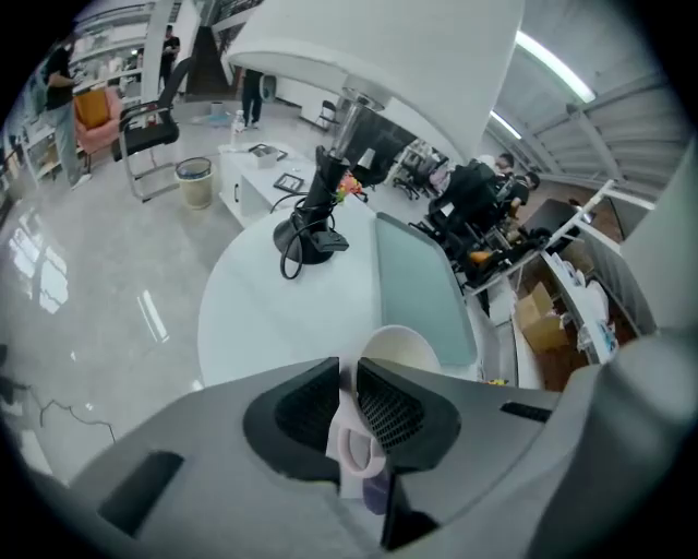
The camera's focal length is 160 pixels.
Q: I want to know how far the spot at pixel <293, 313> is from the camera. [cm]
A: Around 18.4 cm.
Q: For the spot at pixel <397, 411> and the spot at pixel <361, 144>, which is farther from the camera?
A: The spot at pixel <361, 144>.
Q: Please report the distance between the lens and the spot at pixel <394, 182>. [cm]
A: Around 290.8 cm.
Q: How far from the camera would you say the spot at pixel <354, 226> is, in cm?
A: Around 33.2 cm.
